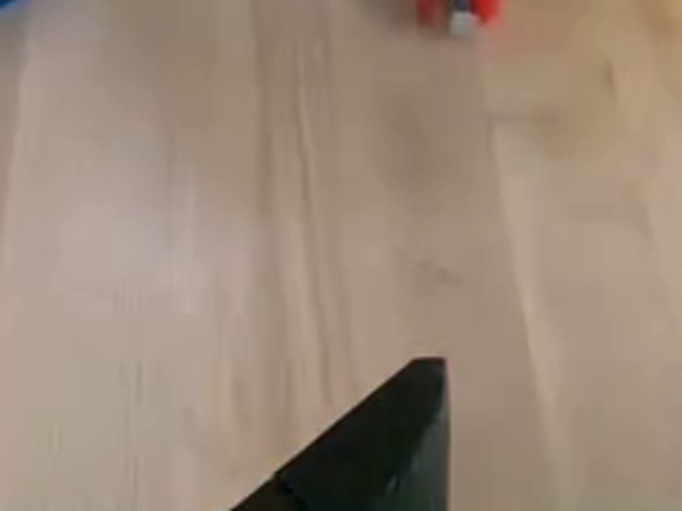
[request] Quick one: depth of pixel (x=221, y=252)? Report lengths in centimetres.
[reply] 25.6
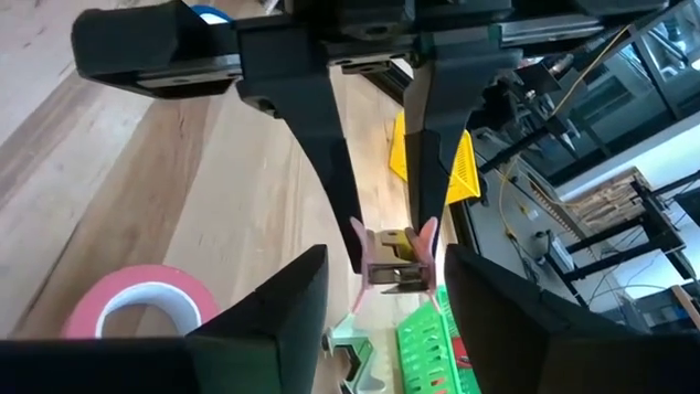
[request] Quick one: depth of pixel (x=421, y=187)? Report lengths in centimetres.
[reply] 12.5
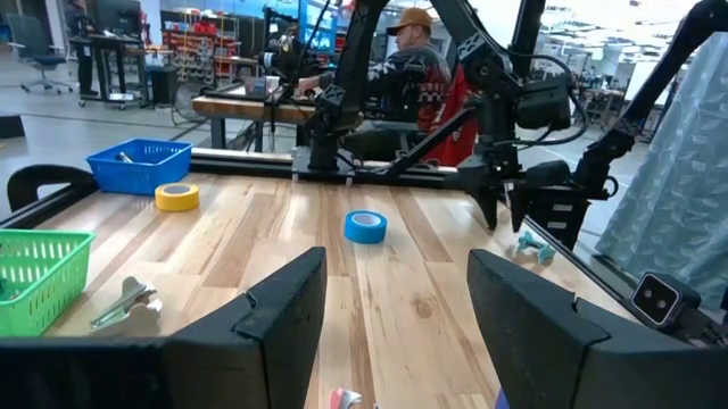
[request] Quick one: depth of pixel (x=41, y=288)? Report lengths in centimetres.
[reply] 29.7
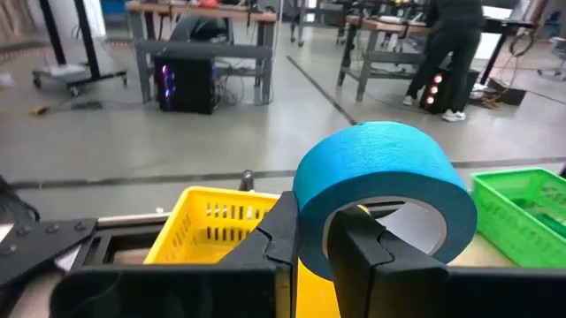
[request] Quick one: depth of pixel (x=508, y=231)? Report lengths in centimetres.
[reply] 27.9
